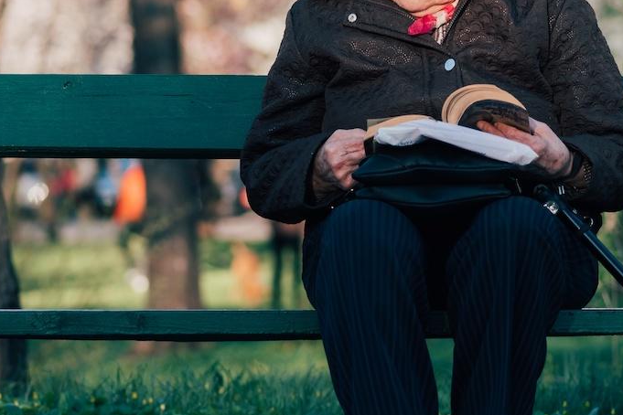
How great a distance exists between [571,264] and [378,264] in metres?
0.88

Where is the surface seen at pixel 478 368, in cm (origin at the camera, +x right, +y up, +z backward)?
(32, -31, -623)

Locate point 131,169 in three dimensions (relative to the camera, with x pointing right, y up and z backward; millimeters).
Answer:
(-2815, 593, -50782)

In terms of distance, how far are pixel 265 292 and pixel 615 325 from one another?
19.7 m

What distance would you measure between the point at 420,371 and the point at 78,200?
48698 mm

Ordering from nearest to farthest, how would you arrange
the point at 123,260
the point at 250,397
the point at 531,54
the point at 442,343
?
the point at 531,54 < the point at 250,397 < the point at 442,343 < the point at 123,260

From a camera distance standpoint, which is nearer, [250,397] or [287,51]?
[287,51]

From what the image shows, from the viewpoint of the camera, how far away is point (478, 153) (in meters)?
6.50

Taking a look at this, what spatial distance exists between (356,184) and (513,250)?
2.07 ft

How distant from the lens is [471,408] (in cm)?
622

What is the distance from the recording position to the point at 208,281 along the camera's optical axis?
31500mm

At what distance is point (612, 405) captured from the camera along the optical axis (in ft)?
31.6

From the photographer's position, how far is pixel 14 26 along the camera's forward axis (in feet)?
169

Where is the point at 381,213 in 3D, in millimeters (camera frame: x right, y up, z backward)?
(139, -12, -6393)

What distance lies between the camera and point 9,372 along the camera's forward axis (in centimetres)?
1124

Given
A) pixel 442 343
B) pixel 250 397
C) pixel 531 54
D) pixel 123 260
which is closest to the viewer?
pixel 531 54

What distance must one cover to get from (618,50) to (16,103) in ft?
73.2

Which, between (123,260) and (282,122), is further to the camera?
(123,260)

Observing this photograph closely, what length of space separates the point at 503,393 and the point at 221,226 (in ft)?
177

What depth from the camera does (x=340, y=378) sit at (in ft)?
20.6

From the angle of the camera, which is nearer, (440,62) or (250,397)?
(440,62)

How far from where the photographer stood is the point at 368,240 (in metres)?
6.26

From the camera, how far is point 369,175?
650cm
